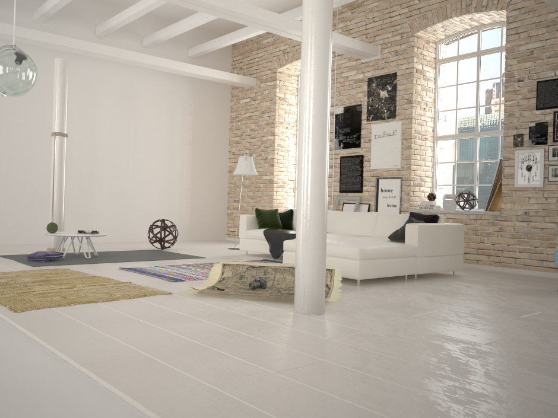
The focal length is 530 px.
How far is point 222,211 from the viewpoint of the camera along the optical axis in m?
12.4

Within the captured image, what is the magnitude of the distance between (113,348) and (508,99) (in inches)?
273

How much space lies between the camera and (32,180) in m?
9.22

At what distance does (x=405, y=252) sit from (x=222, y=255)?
3232 millimetres

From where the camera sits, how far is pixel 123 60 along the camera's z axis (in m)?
9.60

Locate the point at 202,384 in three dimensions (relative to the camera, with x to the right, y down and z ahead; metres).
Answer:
(-0.35, 0.81, 2.44)

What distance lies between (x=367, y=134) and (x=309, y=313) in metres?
6.02

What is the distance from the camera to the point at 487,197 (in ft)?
29.1

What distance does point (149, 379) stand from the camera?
2456 mm

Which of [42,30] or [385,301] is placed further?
[42,30]

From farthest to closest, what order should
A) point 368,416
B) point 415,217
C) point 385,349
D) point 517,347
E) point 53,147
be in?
point 53,147 → point 415,217 → point 517,347 → point 385,349 → point 368,416

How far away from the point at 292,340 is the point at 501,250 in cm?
556

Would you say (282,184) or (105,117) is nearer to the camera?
(105,117)

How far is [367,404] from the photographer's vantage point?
2.35 meters

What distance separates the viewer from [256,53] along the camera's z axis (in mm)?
11794

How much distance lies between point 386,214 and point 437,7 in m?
3.54

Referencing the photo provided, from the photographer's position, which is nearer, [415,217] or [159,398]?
[159,398]

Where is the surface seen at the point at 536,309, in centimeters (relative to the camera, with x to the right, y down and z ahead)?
(222, 87, 498)

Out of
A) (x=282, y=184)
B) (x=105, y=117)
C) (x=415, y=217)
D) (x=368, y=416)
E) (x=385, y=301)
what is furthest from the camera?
(x=282, y=184)

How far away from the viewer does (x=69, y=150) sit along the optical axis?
9698 millimetres

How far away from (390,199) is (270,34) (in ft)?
15.4

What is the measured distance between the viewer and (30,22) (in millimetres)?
9111

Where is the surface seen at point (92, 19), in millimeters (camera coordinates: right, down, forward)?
(-3645, -3733, 9949)
